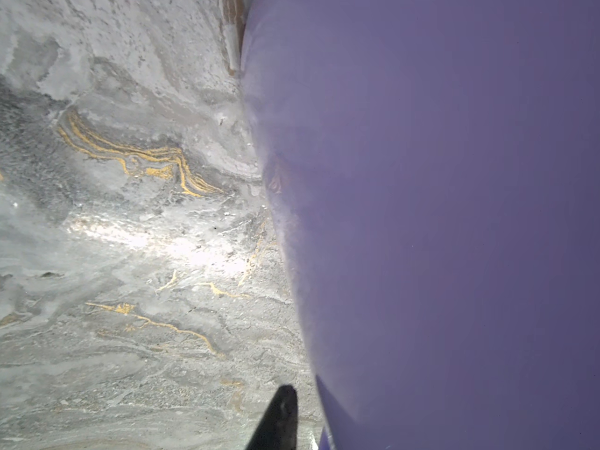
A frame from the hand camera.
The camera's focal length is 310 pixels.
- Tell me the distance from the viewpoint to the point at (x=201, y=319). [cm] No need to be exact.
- Depth: 24cm.
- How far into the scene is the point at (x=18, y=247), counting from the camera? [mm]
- That's 166mm.
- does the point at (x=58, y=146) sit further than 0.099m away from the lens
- yes
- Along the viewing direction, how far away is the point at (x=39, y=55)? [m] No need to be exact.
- Maybe 0.13m.
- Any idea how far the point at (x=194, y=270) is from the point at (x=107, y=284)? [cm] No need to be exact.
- 5cm or so.
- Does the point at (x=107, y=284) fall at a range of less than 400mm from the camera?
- yes
